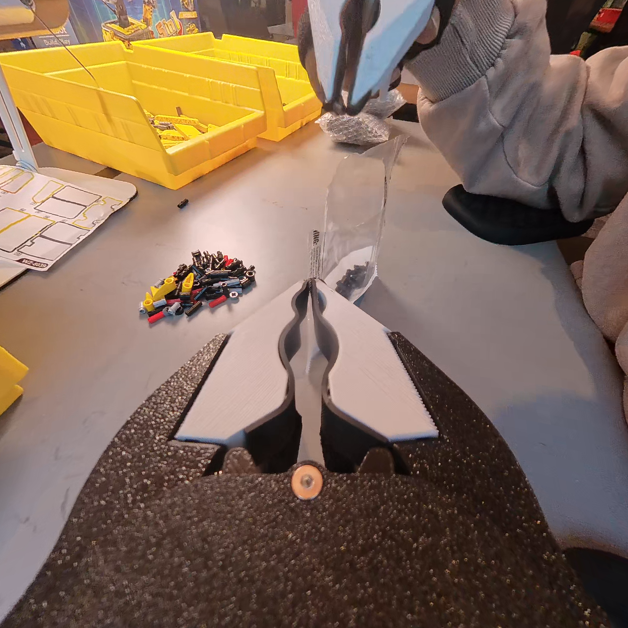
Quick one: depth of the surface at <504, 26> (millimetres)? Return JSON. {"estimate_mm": 227}
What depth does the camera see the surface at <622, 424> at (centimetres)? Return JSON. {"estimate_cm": 19.3}
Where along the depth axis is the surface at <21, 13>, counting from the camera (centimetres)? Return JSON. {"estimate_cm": 22.4}
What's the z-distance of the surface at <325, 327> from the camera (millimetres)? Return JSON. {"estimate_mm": 106}
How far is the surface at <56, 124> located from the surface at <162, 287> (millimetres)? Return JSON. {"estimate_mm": 340}
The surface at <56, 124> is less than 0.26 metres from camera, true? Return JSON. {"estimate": false}
